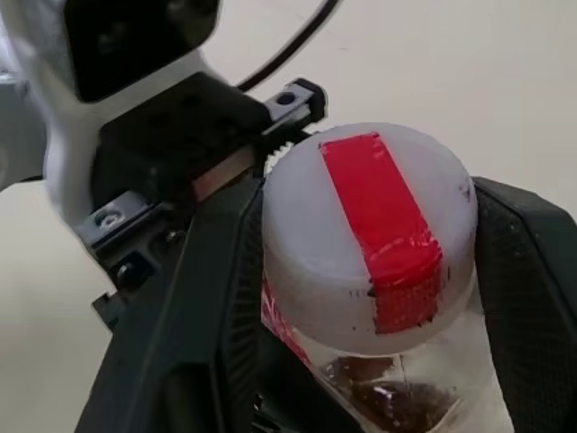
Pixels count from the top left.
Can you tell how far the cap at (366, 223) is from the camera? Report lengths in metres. Roughly 0.087 m.
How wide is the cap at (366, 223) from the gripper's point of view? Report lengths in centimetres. Approximately 3.4 cm.
